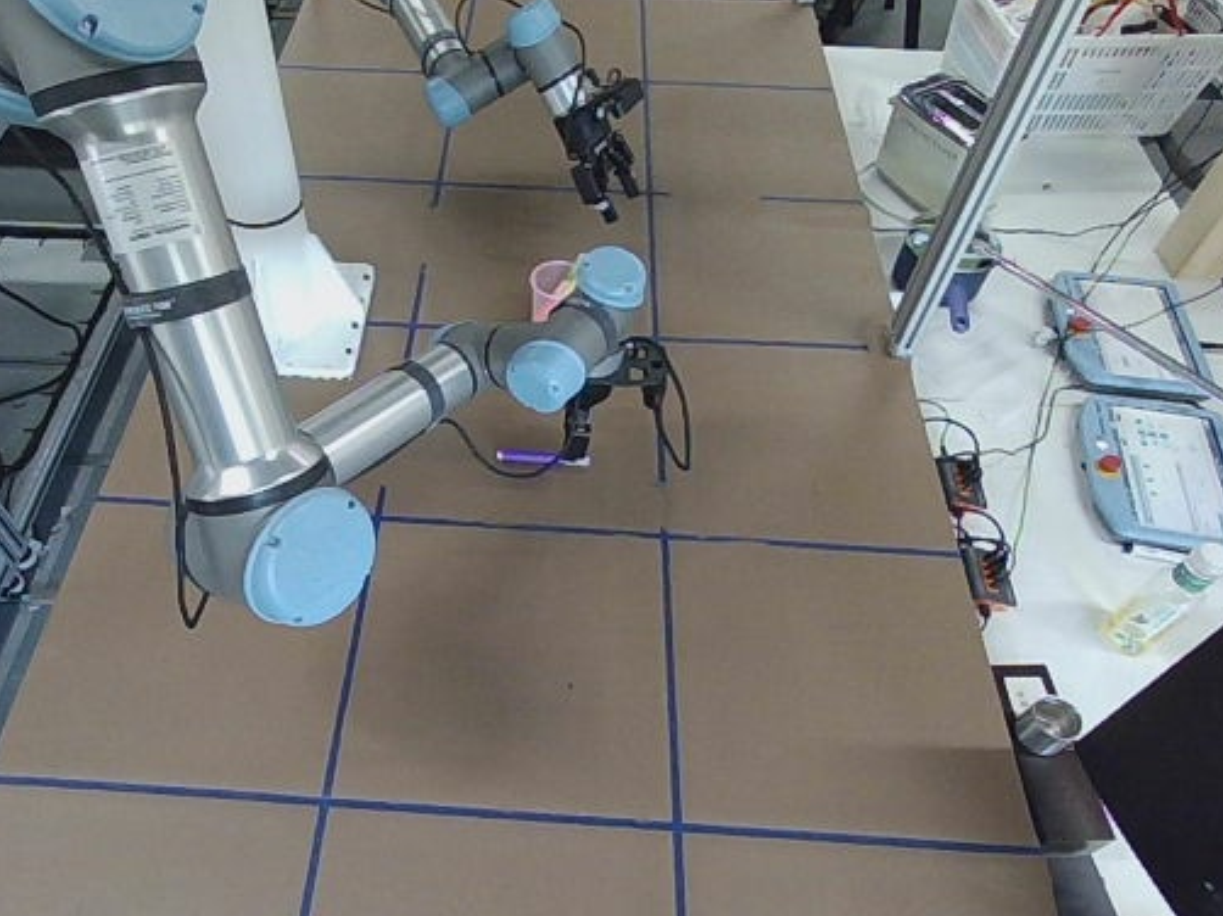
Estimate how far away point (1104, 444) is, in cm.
143.4
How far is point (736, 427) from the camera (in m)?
1.358
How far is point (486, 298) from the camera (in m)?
1.522
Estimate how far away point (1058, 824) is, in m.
1.045
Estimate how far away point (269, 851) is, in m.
0.994
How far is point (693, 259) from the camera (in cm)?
158.2
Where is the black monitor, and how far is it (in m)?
(1187, 768), 0.856 m
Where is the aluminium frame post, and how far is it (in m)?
(992, 176), 1.170 m
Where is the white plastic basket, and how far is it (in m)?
(1143, 59), 1.856 m
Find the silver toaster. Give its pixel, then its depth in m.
(931, 125), 1.745 m
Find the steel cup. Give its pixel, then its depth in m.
(1048, 727), 1.084 m
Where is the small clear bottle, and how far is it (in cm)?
(1136, 620), 120.8 cm
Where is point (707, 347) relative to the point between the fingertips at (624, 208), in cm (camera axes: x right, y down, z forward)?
13.7, 21.7, 2.1
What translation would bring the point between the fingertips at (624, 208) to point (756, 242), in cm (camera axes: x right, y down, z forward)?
26.3, -0.8, 18.1
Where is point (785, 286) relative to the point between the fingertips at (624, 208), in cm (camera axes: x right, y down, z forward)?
29.2, 9.3, 10.8
